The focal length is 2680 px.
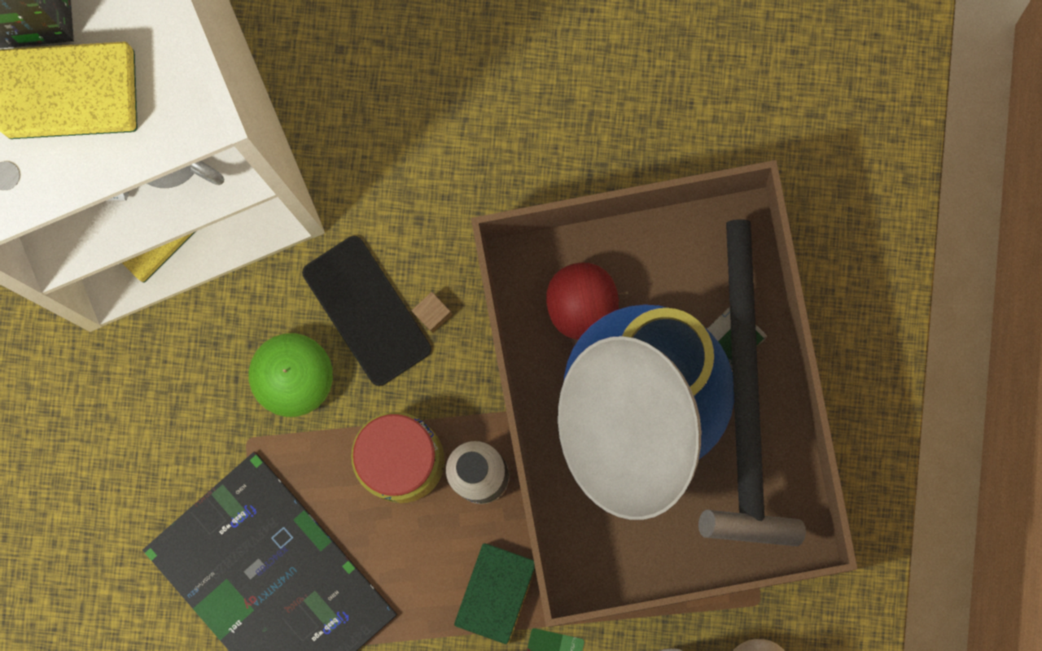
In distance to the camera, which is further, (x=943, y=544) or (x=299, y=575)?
(x=943, y=544)

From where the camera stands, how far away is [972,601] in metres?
3.25

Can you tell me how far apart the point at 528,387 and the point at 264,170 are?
47.2 cm

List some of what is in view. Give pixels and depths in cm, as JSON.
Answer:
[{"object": "book", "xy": [266, 570], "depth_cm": 266.7}, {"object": "sponge", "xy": [495, 593], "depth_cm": 263.8}]

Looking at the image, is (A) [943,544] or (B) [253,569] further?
(A) [943,544]

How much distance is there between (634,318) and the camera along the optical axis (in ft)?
8.64

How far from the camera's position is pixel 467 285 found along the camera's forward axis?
106.40 inches

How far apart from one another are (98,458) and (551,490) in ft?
1.51

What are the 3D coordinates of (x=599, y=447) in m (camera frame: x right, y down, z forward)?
(0.076, 0.118, 2.592)

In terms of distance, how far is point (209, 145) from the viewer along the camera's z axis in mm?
2183

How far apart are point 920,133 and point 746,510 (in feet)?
1.43

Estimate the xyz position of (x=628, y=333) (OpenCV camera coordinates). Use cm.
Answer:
(10.4, 0.7, 258.3)

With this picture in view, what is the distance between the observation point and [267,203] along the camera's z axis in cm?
270.8

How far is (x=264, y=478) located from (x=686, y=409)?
446 mm

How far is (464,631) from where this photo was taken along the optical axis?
8.740 ft

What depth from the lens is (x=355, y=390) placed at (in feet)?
8.85

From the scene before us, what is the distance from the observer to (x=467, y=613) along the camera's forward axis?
8.650ft
